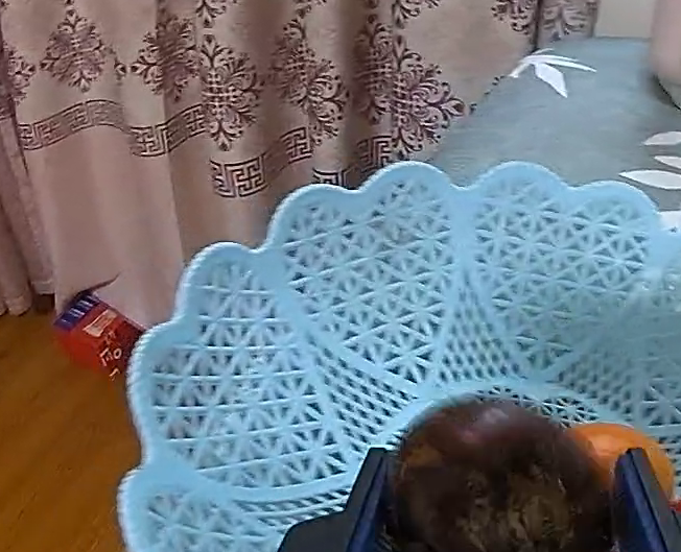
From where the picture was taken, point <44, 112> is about 1.026 metres away.
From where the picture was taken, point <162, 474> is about 0.138 metres away.
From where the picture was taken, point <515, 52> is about 0.606 metres away.
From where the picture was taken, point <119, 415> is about 1.167 metres away.
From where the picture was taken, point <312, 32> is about 0.682 metres away.
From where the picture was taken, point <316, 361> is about 0.204 metres away.
